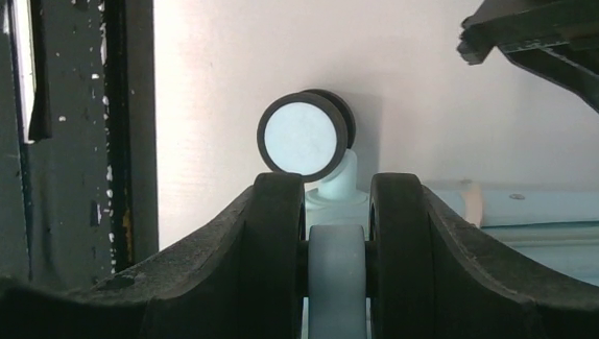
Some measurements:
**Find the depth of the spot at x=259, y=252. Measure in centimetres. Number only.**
10.4

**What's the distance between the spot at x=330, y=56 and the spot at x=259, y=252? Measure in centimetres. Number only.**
23.0

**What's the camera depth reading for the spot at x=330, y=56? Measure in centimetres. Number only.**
31.0

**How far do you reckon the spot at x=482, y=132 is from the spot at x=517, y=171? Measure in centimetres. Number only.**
4.0

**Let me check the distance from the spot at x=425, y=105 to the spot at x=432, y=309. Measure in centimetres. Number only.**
23.5

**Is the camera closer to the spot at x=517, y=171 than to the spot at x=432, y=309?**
no

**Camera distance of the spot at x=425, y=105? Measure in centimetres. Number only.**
31.3

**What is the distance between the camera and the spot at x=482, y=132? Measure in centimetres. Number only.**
31.5

